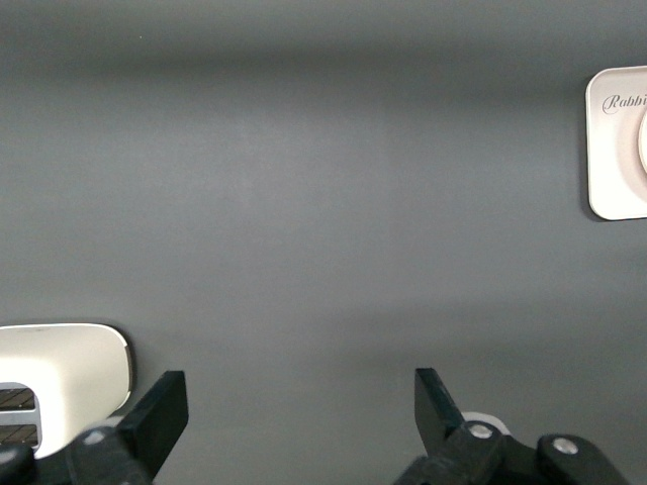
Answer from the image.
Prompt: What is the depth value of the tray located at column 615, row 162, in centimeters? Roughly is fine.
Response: about 58 centimeters

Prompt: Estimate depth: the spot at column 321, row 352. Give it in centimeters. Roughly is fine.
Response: about 59 centimeters

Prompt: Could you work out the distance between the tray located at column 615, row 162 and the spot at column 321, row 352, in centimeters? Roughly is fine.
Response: about 53 centimeters

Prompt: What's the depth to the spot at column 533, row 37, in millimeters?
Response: about 572 millimeters

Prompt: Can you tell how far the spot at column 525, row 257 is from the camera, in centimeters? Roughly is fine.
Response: about 59 centimeters

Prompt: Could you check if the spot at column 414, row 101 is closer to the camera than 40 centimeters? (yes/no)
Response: no

